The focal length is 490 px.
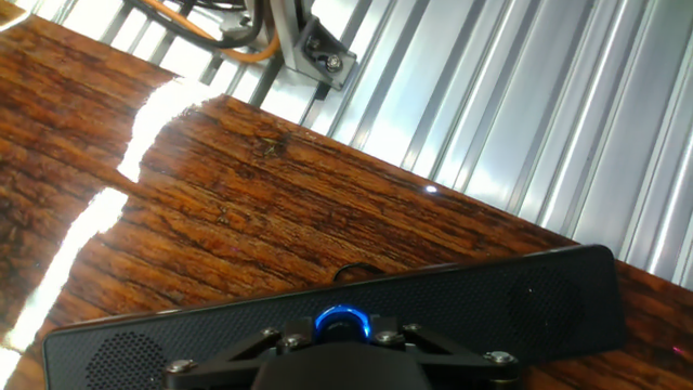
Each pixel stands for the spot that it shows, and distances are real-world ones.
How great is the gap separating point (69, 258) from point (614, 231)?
0.38m

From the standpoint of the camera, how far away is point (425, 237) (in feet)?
1.11

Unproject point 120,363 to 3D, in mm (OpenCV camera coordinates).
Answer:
(-120, 90, 257)

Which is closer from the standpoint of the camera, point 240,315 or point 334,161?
point 240,315

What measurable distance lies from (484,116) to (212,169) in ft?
0.66

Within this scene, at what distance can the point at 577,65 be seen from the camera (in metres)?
0.37

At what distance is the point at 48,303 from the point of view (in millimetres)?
323

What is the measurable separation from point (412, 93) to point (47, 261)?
0.913 feet

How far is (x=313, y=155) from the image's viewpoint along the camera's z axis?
34.9 centimetres

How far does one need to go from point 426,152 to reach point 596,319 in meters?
0.15

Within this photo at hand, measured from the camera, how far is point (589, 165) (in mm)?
356

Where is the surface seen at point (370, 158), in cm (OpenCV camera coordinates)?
(1.5, -2.3, 34.9)

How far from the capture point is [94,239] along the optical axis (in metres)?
0.33

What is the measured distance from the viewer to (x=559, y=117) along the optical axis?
1.193 ft

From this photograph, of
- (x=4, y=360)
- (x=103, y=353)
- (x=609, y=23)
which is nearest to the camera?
(x=103, y=353)

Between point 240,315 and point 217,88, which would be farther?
point 217,88

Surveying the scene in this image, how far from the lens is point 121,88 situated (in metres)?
0.35
